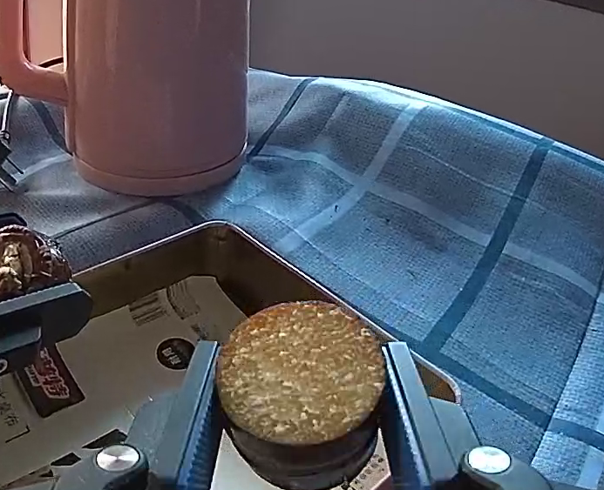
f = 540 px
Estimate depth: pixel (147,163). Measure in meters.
From the lens, pixel (147,163) is about 0.352 m away.
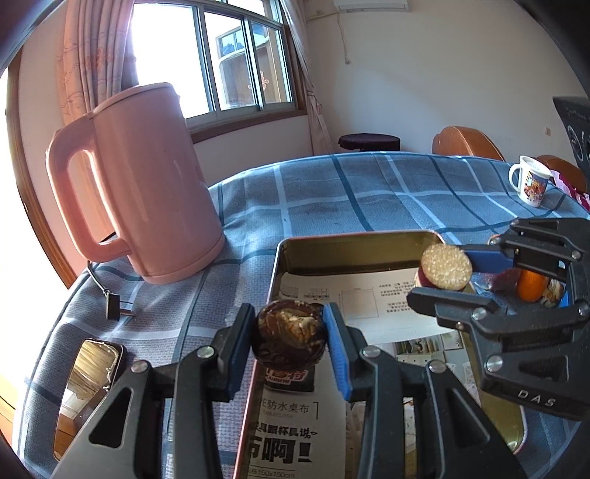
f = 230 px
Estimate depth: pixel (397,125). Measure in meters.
From the lens, pixel (397,125) is about 1.924 m away.
